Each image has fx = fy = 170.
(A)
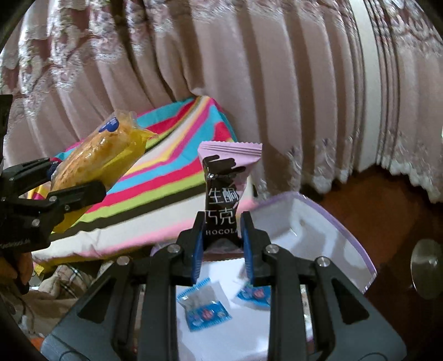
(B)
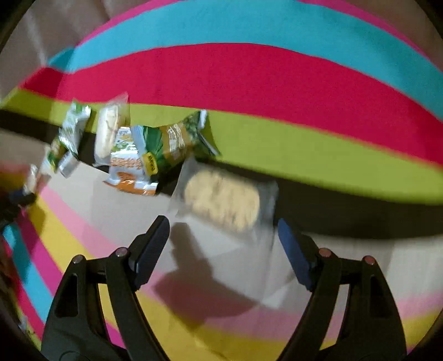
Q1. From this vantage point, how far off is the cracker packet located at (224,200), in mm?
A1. 132 mm

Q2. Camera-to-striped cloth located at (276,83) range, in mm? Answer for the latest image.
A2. 123 mm

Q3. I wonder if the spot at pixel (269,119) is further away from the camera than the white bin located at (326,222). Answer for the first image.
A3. yes

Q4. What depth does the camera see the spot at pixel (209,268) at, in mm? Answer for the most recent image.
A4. 108 mm

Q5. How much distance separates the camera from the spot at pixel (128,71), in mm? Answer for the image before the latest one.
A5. 529 mm

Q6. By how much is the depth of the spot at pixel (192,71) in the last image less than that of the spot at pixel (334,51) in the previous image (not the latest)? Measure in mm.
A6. 392 mm

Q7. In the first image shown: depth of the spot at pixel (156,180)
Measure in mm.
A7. 425 mm

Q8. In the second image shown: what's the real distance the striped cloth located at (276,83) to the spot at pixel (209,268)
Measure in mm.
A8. 153 mm

